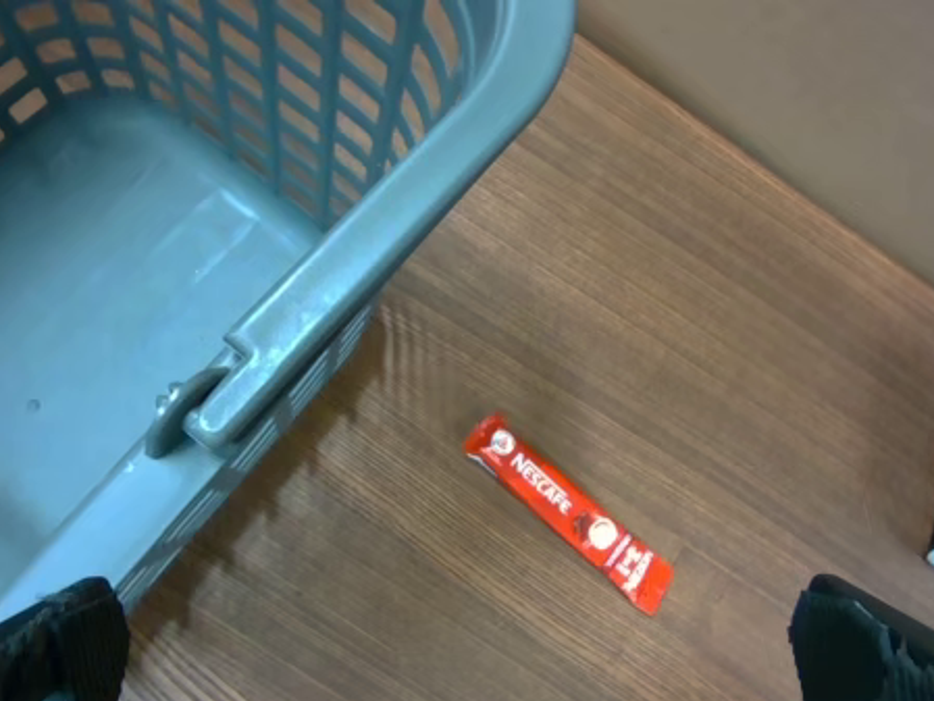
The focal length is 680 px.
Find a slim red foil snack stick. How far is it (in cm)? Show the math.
Location: (639, 573)
Edge pixels: (476, 428), (662, 594)
Size in pixels = √((662 - 476)² + (594 - 428)²) = 249 px
Actual size ≈ 15.6 cm
Distance from the camera = focal length · actual size / size in pixels = 680 · 15.6 / 249 = 42.6 cm
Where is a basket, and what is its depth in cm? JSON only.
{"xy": [125, 186], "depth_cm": 41.6}
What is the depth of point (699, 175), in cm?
51.1
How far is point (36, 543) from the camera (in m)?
0.363
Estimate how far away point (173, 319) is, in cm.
40.3
